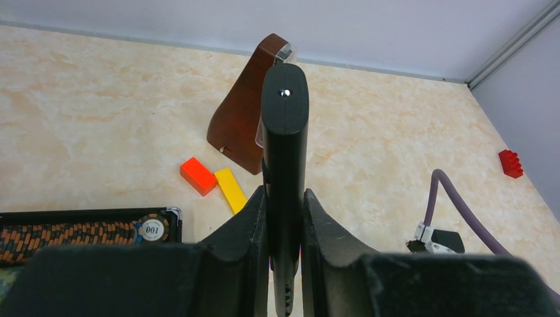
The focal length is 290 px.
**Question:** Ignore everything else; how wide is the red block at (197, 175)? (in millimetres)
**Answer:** 31 mm.

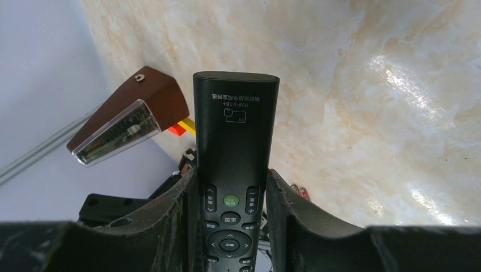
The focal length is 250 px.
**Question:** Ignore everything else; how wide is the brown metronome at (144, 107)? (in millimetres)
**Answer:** 95 mm.

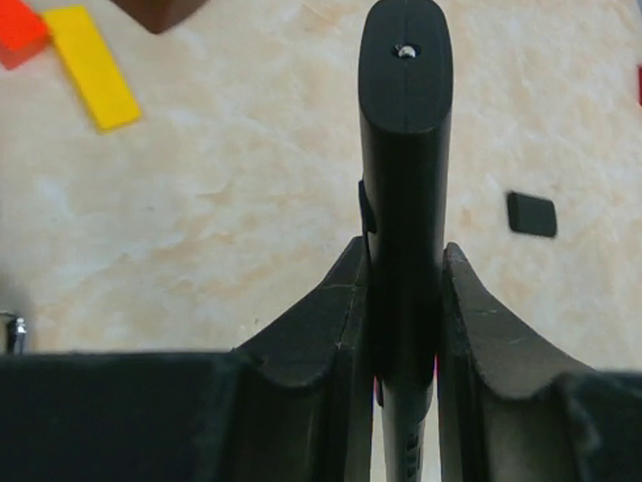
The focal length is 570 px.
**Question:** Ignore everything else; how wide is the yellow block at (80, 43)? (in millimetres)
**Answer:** 26 mm.

